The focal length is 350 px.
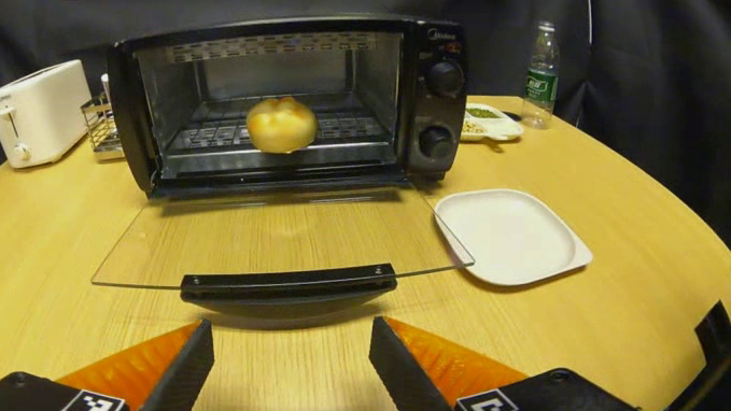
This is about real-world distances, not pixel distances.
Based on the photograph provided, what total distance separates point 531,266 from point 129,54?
0.397 m

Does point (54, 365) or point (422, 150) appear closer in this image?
point (54, 365)

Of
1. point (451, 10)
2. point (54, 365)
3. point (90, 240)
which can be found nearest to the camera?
point (54, 365)

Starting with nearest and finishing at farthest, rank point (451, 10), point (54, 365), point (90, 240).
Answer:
1. point (54, 365)
2. point (90, 240)
3. point (451, 10)

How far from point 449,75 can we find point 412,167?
0.109 metres

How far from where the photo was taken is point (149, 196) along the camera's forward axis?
30.0 centimetres

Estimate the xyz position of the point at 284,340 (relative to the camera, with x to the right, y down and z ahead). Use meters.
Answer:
(-0.048, 0.100, 0.202)

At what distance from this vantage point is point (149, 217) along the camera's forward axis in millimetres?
291

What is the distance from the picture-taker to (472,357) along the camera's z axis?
0.111 metres

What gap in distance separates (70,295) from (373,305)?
243 millimetres

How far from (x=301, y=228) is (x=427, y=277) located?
0.120m

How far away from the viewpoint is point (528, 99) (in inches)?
20.85

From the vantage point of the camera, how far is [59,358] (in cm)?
14.4

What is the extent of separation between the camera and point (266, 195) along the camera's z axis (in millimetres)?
334

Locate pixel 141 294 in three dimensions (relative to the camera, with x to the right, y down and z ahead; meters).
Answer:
(-0.166, 0.082, 0.214)

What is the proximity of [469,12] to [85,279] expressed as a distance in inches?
34.67

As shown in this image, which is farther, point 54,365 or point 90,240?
point 90,240

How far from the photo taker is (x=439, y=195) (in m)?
0.358

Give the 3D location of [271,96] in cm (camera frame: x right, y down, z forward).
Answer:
(-12.8, -17.4, 44.6)

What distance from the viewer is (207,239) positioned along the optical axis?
277mm

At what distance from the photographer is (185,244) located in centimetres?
26.7

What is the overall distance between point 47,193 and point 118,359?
397mm
